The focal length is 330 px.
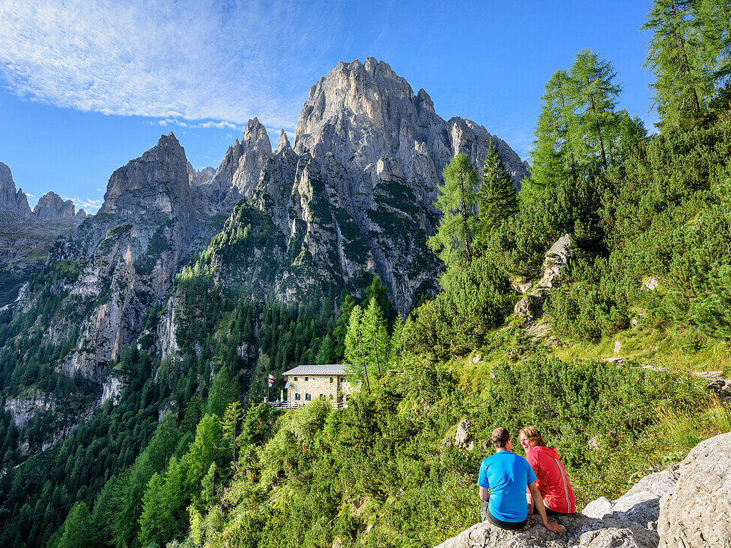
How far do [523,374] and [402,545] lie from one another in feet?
25.9

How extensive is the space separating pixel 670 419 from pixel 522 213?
17.3 metres

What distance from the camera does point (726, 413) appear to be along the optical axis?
804 cm

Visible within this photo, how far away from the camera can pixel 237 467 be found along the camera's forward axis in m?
42.8

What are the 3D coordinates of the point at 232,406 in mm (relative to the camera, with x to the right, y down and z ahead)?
(-21464, 21414, 52984)

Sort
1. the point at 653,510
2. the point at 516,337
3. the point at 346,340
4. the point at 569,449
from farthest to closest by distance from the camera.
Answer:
the point at 346,340 → the point at 516,337 → the point at 569,449 → the point at 653,510

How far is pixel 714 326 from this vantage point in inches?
381

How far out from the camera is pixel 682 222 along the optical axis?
14.7 metres

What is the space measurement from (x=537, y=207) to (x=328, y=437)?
76.8ft

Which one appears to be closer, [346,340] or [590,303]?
[590,303]

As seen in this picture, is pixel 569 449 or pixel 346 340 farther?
pixel 346 340

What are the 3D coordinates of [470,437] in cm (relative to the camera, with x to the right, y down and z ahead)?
(472, 732, 1475)

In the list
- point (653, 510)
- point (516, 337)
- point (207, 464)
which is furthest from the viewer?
point (207, 464)

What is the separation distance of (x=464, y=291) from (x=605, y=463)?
13295 mm

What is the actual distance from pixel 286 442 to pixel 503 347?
22.9m

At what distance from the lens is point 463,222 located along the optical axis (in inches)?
1101

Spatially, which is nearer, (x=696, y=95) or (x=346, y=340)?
(x=696, y=95)

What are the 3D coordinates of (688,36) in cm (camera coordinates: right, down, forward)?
(2304, -1695, 2351)

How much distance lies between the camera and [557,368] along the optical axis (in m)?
12.9

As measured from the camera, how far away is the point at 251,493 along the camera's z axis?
32.3 meters

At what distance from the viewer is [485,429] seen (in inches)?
550

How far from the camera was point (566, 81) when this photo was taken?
88.3ft

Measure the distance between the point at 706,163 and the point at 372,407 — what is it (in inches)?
927
